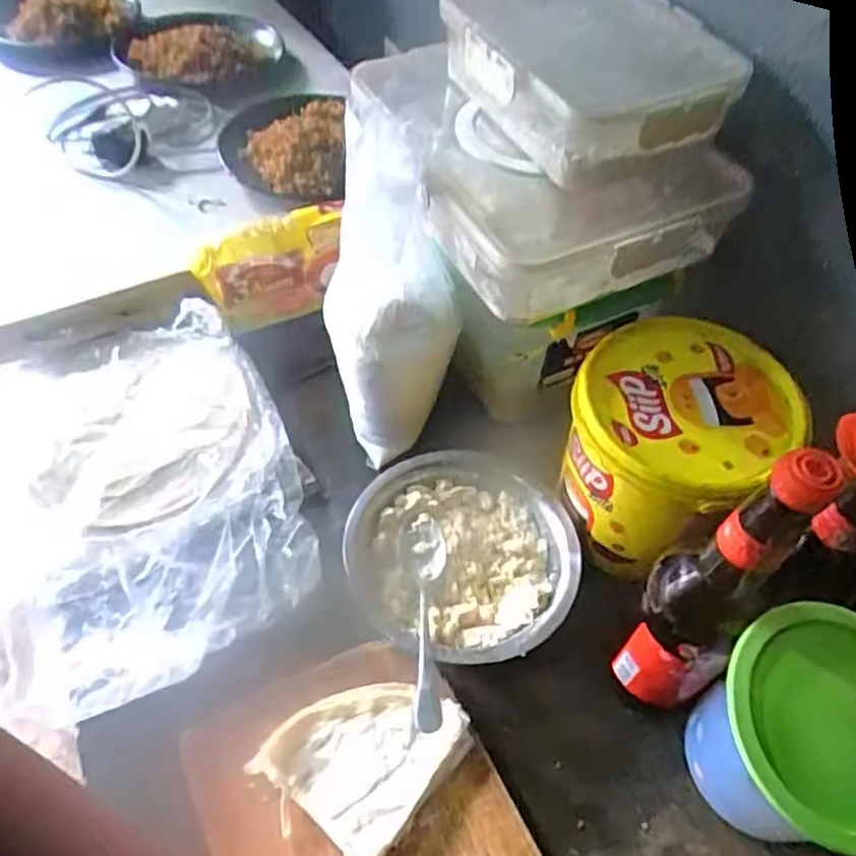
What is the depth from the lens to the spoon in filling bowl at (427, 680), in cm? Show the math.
Opposite edges: (426, 514), (433, 732)
Real size across the view ~ 16.7 cm
Size in pixels = sqrt((433 - 426)**2 + (732 - 514)**2) = 218 px
Focal length ~ 690 px
Distance = focal length * real size / size in pixels = 690 * 16.7 / 218 = 52.9 cm
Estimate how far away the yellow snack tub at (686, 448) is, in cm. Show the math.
Opposite edges: (583, 541), (793, 376)
Real size across the view ~ 21.7 cm
Size in pixels = sqrt((793 - 583)**2 + (541 - 376)**2) = 267 px
Distance = focal length * real size / size in pixels = 690 * 21.7 / 267 = 56.1 cm
